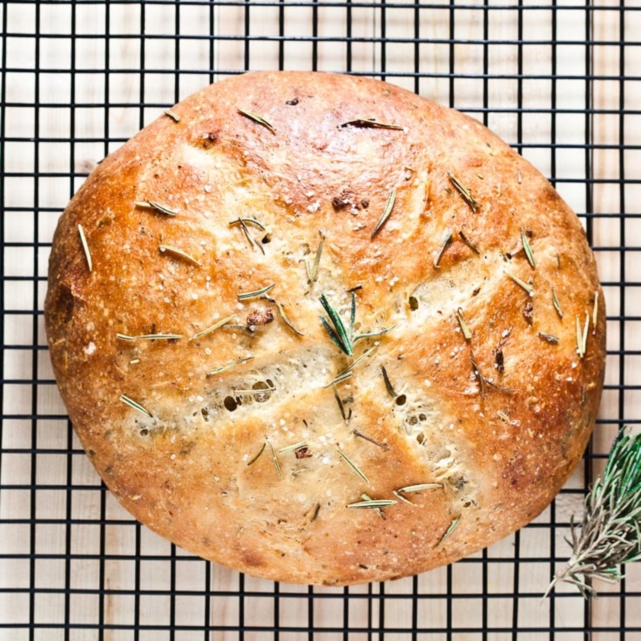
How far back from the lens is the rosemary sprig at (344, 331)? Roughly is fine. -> About 43 centimeters.
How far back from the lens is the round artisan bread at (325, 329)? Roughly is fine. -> About 43 centimeters.
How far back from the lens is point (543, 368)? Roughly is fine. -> About 45 centimeters.
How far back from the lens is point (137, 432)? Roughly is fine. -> About 45 centimeters.
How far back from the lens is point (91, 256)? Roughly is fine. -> About 45 centimeters.
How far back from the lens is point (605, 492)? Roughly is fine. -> About 48 centimeters.
